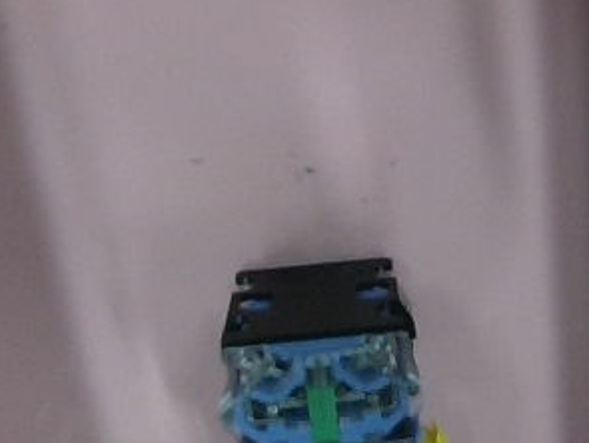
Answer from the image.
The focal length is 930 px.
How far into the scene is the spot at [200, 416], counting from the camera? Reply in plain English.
The spot at [200, 416] sits 20.4 centimeters from the camera.
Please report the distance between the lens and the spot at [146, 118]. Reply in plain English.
The spot at [146, 118] lies at roughly 17.8 centimeters from the camera.
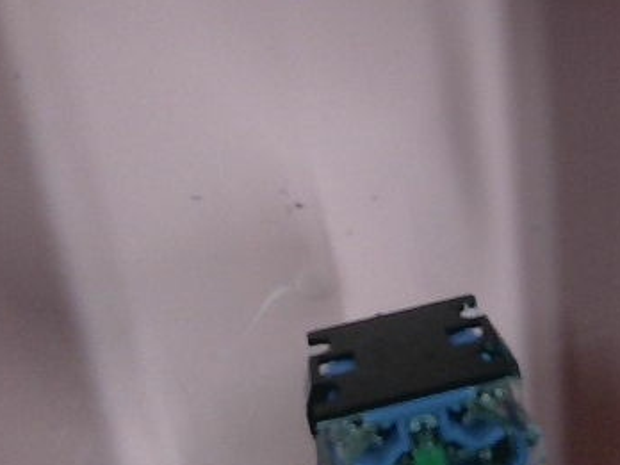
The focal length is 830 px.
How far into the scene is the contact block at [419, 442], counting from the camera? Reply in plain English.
The contact block at [419, 442] sits 12.7 centimeters from the camera.
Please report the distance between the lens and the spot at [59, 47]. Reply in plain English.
The spot at [59, 47] lies at roughly 16.5 centimeters from the camera.
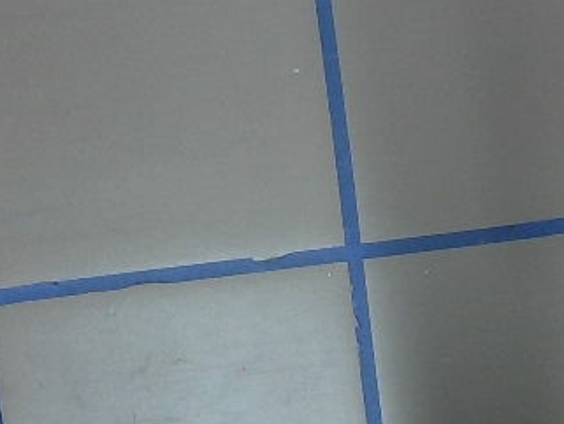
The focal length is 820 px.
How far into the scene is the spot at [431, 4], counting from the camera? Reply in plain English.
The spot at [431, 4] sits 50.5 centimeters from the camera.
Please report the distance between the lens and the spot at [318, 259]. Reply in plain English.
The spot at [318, 259] lies at roughly 51.1 centimeters from the camera.
